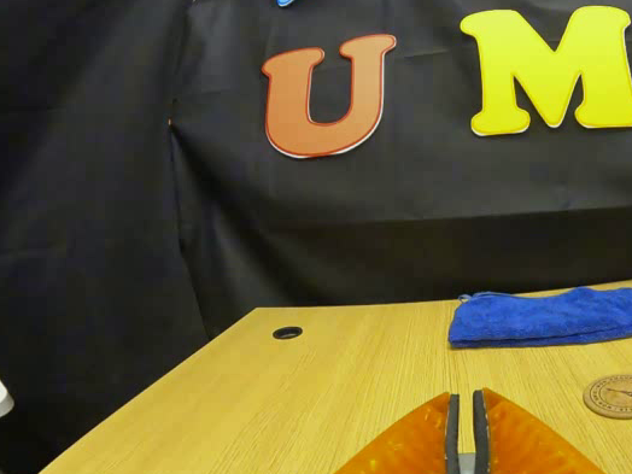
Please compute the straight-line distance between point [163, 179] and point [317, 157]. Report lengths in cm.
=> 38.4 cm
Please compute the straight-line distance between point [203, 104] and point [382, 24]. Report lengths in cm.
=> 45.4 cm
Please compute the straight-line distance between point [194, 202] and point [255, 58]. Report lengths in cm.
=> 39.6 cm
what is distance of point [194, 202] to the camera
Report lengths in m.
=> 0.883 m
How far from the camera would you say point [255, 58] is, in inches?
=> 32.8 in
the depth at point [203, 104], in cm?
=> 85.4 cm
